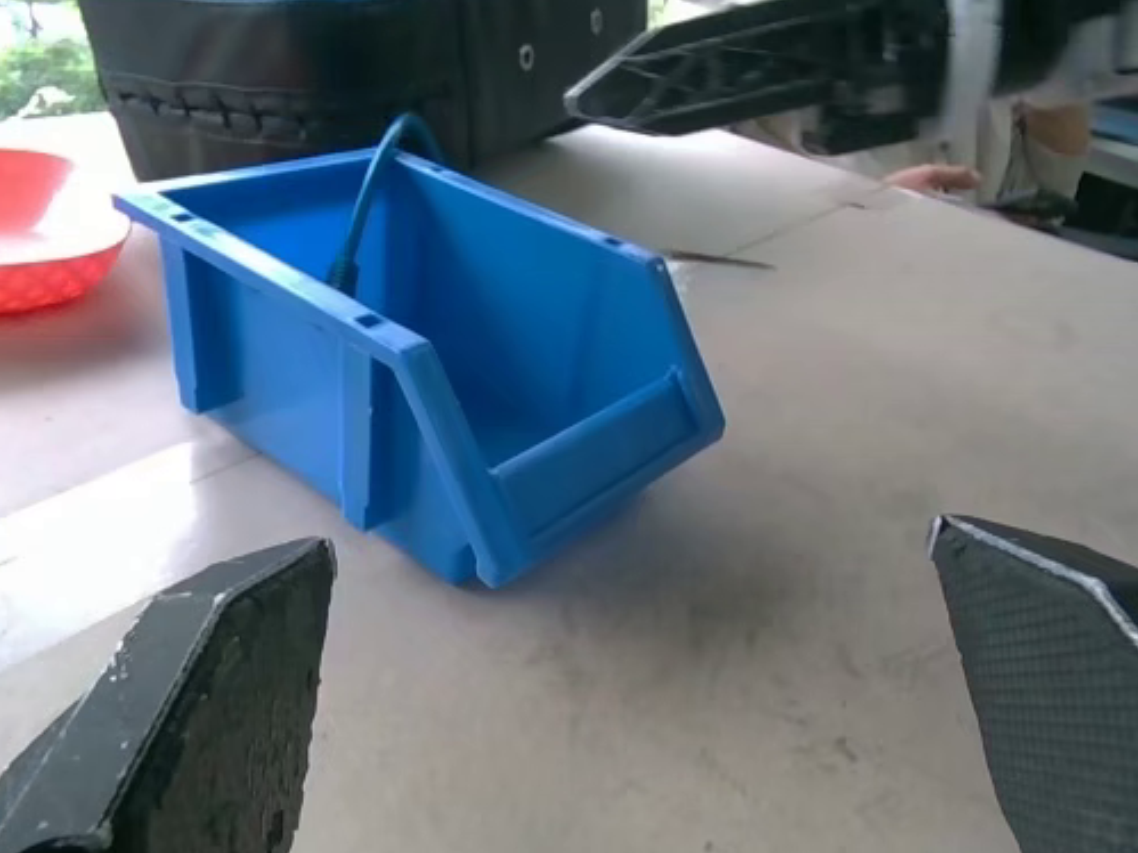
**Edge to edge, how wide is the bin? (Unit: centimetres)**
approximately 16.4 centimeters

